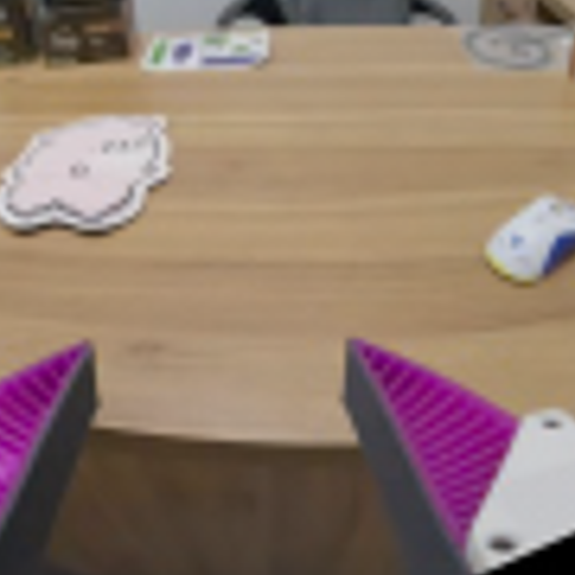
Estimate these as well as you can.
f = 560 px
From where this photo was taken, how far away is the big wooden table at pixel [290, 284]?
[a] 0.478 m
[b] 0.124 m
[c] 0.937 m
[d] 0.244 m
a

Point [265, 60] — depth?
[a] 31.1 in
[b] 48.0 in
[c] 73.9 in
a

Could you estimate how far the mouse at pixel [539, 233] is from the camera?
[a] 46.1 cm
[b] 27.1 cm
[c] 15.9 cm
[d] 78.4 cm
a

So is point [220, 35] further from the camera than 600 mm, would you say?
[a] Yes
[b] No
a

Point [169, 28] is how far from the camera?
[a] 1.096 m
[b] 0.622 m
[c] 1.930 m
c

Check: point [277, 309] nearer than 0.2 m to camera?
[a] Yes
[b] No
b

